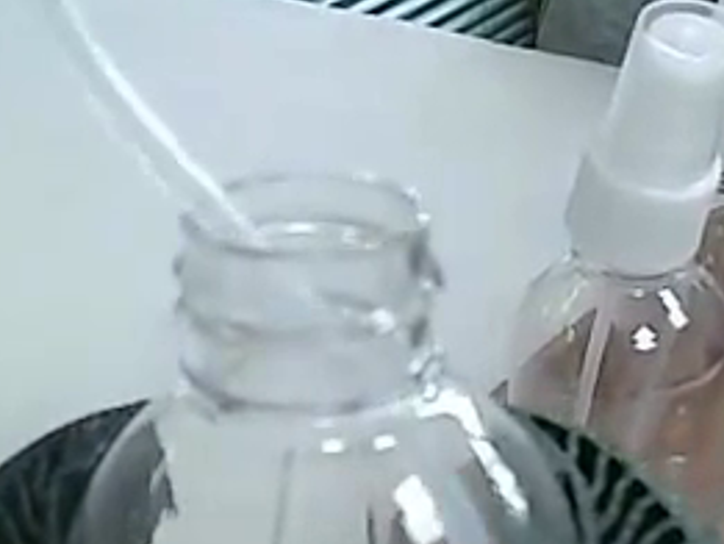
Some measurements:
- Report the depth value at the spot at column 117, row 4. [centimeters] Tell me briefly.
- 62.6 centimeters from the camera.
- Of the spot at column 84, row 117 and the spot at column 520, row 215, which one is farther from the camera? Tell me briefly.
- The spot at column 84, row 117.
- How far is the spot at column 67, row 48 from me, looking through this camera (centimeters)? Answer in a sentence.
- It's 57.5 centimeters away.
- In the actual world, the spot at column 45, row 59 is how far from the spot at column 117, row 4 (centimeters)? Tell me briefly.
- About 6.9 centimeters apart.
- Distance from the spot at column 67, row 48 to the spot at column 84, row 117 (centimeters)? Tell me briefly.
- roughly 7.3 centimeters
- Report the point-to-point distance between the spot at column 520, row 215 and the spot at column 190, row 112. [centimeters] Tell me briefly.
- roughly 16.2 centimeters
